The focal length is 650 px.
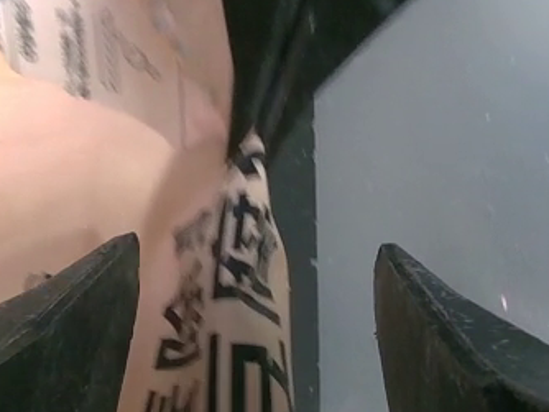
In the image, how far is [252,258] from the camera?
0.468 feet

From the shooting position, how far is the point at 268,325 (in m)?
0.14

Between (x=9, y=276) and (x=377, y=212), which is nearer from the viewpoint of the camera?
(x=9, y=276)

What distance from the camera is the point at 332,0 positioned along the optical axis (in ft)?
0.38

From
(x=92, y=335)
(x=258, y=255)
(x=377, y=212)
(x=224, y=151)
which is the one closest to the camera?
(x=92, y=335)

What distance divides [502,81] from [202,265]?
0.36m

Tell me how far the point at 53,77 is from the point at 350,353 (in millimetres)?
214

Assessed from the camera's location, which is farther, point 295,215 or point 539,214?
point 539,214

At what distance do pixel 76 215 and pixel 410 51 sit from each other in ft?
0.97

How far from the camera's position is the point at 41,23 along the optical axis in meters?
0.19

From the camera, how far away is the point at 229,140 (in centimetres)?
16.1

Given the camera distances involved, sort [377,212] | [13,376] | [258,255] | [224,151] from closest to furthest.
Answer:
[13,376] → [258,255] → [224,151] → [377,212]

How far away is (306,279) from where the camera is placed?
0.33m

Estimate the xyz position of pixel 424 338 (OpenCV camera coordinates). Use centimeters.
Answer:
(2.3, 2.0, 9.9)

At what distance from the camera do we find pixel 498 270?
0.40m

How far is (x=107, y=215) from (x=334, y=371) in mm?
190

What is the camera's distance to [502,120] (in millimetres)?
434

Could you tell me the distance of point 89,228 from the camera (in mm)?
167

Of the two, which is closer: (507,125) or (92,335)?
(92,335)

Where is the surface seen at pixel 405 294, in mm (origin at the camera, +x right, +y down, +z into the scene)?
(23, 16, 114)

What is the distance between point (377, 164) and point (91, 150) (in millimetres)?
224

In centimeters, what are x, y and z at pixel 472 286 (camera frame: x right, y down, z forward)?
(11.8, 4.8, 38.3)

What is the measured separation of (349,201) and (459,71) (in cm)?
13.9
